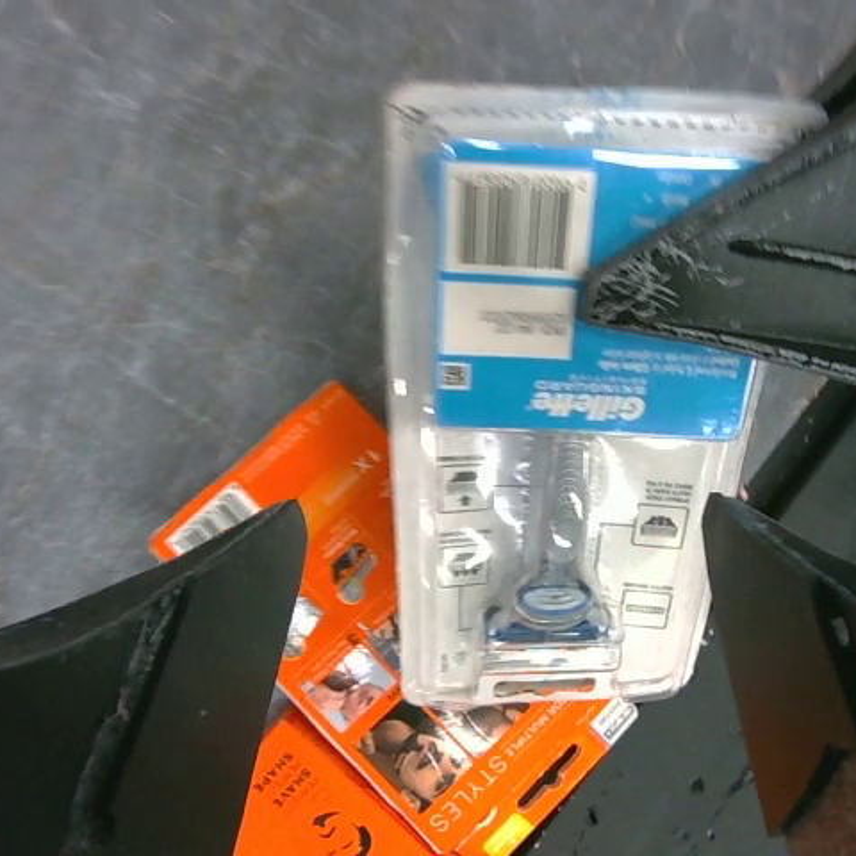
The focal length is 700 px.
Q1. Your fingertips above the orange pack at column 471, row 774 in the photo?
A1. Yes.

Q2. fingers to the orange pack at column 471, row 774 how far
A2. About 18.2 cm.

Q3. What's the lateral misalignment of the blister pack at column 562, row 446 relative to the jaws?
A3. 1.6 cm to the right, roughly.

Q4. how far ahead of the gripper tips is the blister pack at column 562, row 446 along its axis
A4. The blister pack at column 562, row 446 is 3.6 cm ahead.

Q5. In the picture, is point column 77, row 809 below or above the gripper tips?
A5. Point column 77, row 809 appears below the gripper tips in the picture.

